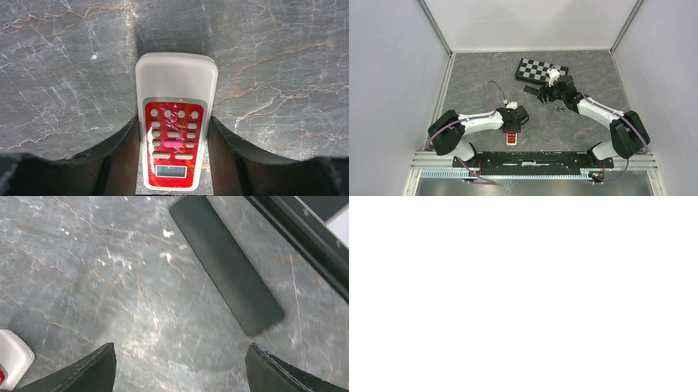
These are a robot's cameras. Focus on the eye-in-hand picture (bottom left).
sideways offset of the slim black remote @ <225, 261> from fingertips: right: 41 millimetres
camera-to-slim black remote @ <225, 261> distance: 246 millimetres
